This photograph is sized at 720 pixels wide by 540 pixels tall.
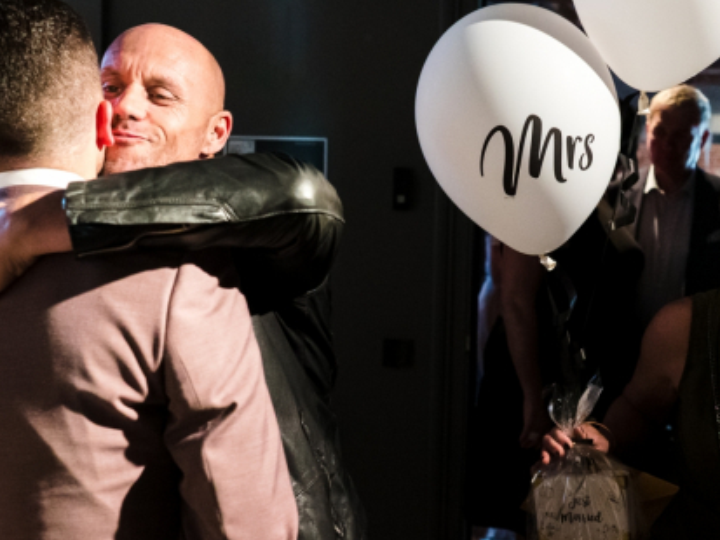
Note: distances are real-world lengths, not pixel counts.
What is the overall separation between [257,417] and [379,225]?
1.79 meters

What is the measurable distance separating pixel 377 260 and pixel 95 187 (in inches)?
73.5

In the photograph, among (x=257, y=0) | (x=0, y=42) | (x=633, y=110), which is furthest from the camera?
(x=257, y=0)

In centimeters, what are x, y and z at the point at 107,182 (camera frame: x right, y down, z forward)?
(-30, -11, 102)

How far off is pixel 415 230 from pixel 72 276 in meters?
1.88

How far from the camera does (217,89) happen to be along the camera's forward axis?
5.63ft

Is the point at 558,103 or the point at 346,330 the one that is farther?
the point at 346,330

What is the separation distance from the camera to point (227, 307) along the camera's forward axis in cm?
110

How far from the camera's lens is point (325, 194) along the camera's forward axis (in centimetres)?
118

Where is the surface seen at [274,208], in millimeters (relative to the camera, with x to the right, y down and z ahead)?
(-112, -83, 1111)

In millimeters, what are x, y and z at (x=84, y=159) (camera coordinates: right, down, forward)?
(-356, -145, 1116)

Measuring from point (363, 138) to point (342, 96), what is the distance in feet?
0.52

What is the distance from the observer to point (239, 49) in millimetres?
2843

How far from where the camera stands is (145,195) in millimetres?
1022

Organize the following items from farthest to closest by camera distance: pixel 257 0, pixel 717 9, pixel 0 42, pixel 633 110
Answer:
pixel 257 0 → pixel 633 110 → pixel 717 9 → pixel 0 42

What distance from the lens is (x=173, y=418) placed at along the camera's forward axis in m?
1.05

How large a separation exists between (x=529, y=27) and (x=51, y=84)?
92cm

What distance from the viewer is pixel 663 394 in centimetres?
187

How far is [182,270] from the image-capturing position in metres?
1.05

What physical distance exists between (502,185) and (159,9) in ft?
5.64

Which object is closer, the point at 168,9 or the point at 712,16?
the point at 712,16

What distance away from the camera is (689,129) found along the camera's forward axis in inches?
108

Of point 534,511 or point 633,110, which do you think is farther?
point 633,110
